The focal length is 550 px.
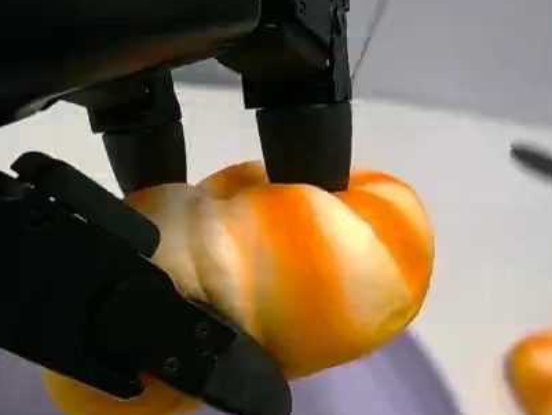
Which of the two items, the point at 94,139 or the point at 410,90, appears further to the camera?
the point at 410,90

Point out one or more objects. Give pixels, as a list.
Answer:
- bread [296, 259]

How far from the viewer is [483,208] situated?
14.15 inches

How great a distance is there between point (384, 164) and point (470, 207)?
0.206 feet

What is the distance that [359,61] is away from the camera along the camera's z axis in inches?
17.14

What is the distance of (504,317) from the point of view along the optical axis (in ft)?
0.945

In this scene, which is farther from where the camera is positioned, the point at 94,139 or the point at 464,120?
the point at 464,120

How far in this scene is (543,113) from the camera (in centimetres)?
47.9

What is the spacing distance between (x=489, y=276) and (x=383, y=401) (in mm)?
117

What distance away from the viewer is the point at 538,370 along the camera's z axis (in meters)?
0.252

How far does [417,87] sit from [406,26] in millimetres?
57

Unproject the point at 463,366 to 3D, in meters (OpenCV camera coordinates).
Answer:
(0.088, 0.074, 0.260)

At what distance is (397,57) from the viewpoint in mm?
435

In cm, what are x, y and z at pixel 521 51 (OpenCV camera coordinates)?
(20.2, -12.9, 44.0)

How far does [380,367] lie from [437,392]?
1.05 inches

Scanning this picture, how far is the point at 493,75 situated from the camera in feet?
1.481

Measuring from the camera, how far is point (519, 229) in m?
0.349
